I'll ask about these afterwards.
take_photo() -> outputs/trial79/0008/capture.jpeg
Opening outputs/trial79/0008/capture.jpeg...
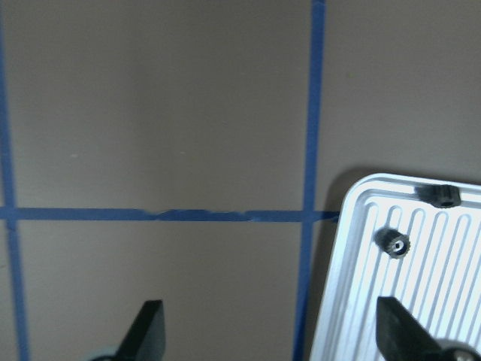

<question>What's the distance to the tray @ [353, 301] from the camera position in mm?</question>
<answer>302</answer>
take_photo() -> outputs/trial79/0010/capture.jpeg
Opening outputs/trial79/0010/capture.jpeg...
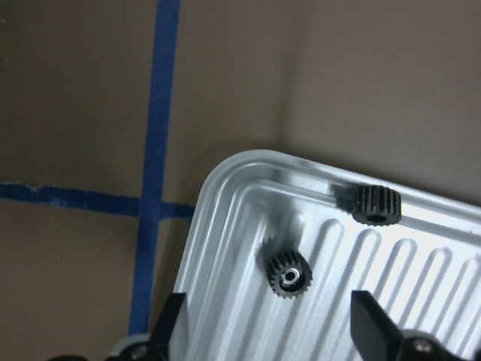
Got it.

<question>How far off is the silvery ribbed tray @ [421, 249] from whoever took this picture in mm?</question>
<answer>183</answer>
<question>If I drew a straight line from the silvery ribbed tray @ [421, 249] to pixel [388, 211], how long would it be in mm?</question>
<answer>45</answer>
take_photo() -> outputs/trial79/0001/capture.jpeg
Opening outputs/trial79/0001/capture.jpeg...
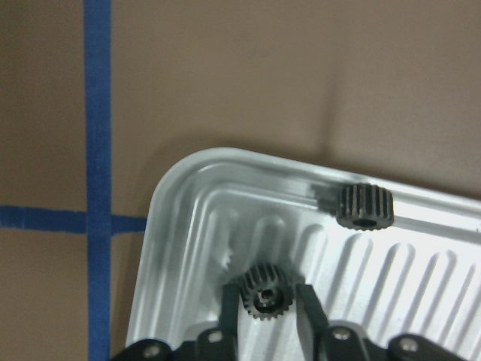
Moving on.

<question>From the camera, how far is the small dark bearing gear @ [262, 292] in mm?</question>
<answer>149</answer>
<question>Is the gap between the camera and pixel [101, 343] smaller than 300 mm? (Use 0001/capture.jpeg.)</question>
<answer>yes</answer>
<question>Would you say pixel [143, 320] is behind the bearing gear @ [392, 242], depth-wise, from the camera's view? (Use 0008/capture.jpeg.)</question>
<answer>no</answer>
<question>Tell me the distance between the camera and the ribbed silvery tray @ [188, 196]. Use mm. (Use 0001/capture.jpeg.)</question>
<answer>142</answer>
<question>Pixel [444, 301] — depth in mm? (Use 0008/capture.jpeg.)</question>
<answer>306</answer>
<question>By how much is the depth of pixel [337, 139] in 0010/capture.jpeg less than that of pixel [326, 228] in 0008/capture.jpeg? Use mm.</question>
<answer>122</answer>
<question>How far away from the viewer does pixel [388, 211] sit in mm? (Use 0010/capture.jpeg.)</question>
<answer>155</answer>
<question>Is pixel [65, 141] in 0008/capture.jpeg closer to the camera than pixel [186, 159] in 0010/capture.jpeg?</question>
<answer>no</answer>
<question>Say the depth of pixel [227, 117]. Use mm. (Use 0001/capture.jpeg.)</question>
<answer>140</answer>
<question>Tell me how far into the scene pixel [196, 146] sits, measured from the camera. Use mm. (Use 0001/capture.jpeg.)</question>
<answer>142</answer>
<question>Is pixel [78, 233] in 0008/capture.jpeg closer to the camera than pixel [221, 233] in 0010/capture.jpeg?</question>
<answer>no</answer>
